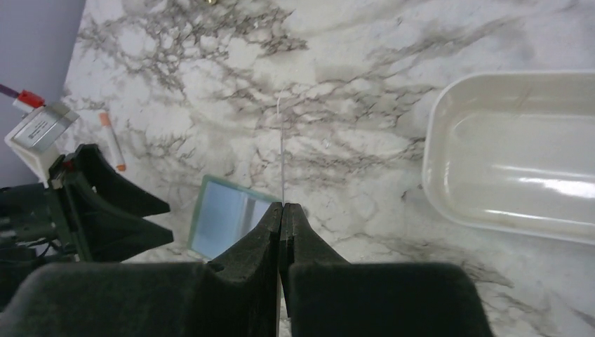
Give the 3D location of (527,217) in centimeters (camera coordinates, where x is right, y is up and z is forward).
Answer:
(18.5, -3.8, 24.4)

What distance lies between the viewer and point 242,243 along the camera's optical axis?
0.303ft

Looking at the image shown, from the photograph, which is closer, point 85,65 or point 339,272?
point 339,272

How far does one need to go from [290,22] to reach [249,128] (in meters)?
0.138

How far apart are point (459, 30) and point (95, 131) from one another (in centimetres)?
59.2

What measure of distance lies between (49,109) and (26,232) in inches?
4.82

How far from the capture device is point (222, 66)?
1.363ft

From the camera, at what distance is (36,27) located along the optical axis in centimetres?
58.9

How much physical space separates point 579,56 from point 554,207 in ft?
0.395

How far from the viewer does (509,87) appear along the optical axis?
0.839 feet

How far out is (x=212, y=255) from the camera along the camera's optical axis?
0.382 meters

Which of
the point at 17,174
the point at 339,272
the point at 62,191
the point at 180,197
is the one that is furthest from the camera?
the point at 17,174

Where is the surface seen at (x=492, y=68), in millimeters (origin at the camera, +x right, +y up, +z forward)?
(169, 90, 264)

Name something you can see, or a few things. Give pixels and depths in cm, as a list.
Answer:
- tray (519,147): 25.0 cm
- credit card (281,140): 36.0 cm

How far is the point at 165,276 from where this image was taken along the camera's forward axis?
33 millimetres

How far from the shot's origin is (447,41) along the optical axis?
283 millimetres

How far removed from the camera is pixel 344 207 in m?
0.317

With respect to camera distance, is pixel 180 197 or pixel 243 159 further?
pixel 180 197
